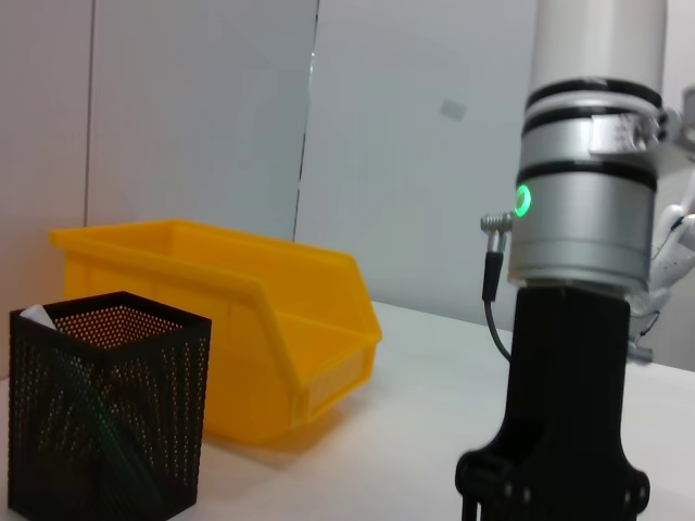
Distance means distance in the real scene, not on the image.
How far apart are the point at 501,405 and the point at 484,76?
445 millimetres

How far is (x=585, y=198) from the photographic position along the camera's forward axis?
0.906 ft

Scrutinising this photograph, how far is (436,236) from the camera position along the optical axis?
89.4 cm

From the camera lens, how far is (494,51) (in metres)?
0.834

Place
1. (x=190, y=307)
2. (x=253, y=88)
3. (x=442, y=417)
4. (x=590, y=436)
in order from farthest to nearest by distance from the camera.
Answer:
(x=253, y=88)
(x=442, y=417)
(x=190, y=307)
(x=590, y=436)

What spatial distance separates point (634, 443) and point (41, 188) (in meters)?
0.515

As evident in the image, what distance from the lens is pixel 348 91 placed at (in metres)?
0.899

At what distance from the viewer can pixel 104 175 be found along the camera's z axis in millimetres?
582

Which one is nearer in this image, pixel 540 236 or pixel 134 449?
pixel 540 236

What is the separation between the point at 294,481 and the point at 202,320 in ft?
0.431

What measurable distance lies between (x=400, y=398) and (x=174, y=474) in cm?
25.7

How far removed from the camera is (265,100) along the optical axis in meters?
0.811

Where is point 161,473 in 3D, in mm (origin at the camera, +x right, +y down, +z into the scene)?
(-94, 111, 351)

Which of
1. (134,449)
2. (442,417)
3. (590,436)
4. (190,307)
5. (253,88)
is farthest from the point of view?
(253,88)

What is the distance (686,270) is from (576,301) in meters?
1.766

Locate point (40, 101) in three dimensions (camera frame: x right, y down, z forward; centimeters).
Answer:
(-22.7, -12.3, 50.6)

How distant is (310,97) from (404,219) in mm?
214

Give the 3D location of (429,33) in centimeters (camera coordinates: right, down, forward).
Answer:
(11.4, -29.6, 85.4)

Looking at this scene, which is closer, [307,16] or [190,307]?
[190,307]

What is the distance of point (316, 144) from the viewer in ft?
3.037

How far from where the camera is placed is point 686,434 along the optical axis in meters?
0.575

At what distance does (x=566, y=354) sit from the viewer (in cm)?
26.7

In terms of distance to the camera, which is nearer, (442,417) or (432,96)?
(442,417)
